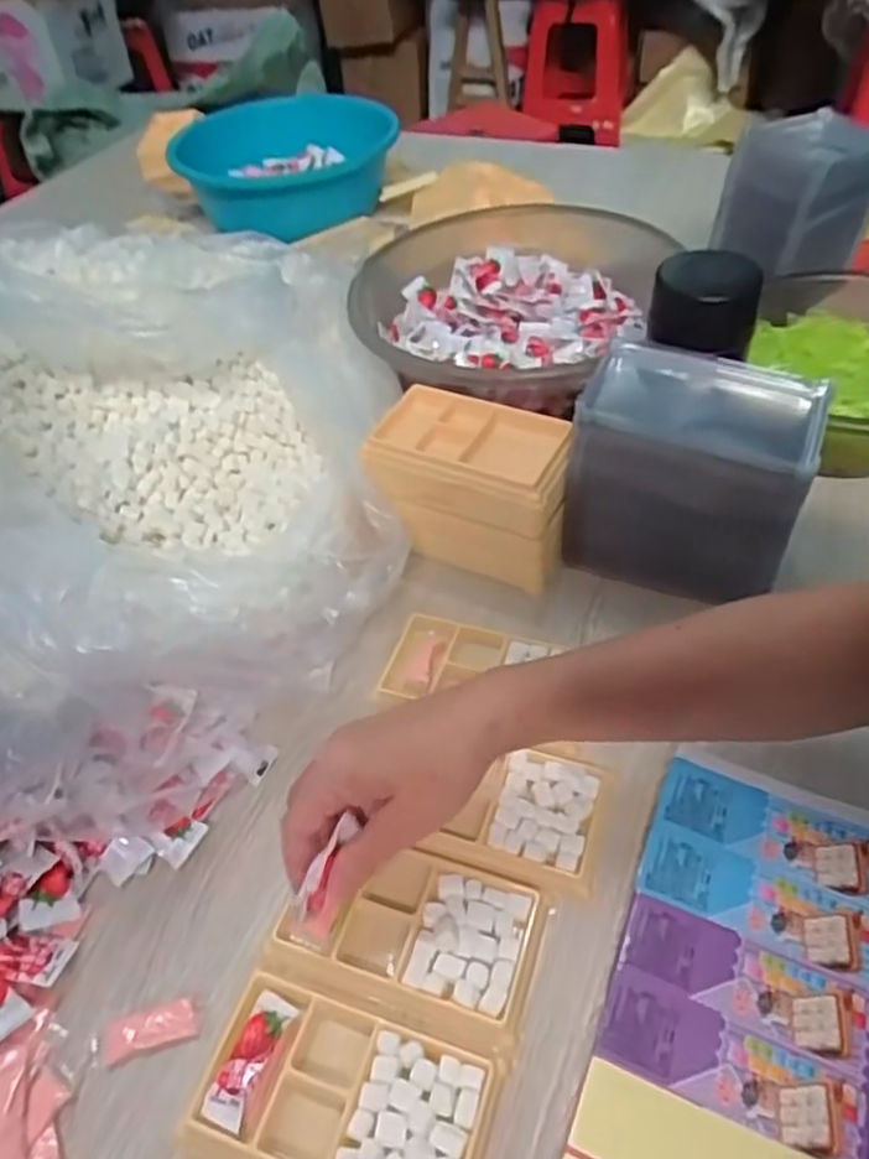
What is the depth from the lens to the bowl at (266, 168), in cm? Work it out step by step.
Opposite edges: (166, 162), (400, 129)
Physical span parallel to the image plane ≈ 30.3 cm
Span in pixels = √((400 − 166)² + (162 − 129)²) = 236 px
Focal length ≈ 790 px
Depth = focal length × physical span / span in pixels = 790 × 30.3 / 236 = 101.4 cm
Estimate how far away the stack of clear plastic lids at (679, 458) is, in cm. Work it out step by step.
Opposite edges: (573, 422), (813, 480)
Physical span parallel to the image plane ≈ 16.2 cm
Span in pixels = √((813 − 573)² + (480 − 422)²) = 247 px
Depth = focal length × physical span / span in pixels = 790 × 16.2 / 247 = 51.8 cm
